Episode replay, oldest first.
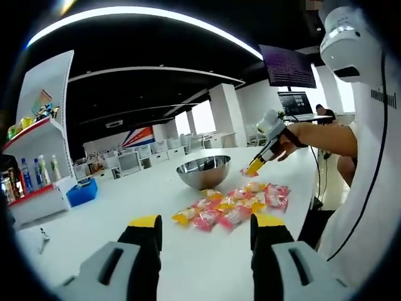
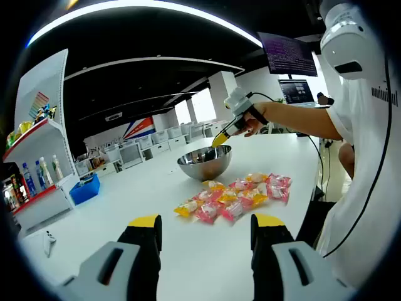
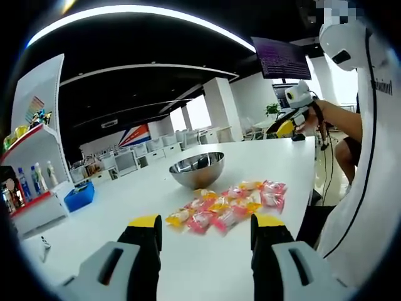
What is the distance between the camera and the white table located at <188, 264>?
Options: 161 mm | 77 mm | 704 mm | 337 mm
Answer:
161 mm
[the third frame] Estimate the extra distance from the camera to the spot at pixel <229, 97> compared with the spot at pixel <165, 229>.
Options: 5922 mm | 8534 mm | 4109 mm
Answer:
4109 mm
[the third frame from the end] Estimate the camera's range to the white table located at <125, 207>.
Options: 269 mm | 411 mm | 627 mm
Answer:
411 mm
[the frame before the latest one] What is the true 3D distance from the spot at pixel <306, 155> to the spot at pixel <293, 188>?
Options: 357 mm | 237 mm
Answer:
237 mm
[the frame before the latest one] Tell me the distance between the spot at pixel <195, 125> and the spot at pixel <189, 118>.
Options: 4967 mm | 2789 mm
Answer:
2789 mm
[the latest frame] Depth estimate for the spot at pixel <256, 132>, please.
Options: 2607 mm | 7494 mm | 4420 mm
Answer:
2607 mm
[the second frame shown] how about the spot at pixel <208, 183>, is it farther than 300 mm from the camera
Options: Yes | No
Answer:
Yes
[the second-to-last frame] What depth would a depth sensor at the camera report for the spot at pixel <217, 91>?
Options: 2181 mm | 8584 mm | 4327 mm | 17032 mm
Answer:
4327 mm
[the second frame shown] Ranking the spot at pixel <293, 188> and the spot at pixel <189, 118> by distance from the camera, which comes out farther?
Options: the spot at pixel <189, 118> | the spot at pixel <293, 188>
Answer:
the spot at pixel <189, 118>
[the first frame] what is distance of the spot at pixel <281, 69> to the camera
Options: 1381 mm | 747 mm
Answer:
747 mm
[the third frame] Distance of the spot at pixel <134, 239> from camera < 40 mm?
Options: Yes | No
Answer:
No
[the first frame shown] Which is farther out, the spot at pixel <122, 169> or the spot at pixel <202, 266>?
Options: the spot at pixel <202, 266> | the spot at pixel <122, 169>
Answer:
the spot at pixel <122, 169>
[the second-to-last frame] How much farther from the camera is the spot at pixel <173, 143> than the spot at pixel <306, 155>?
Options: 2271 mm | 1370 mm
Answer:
2271 mm
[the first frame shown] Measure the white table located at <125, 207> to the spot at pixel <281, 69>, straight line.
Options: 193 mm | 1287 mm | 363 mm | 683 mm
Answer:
1287 mm
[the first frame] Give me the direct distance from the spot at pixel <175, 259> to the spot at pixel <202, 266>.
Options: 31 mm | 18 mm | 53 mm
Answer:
53 mm
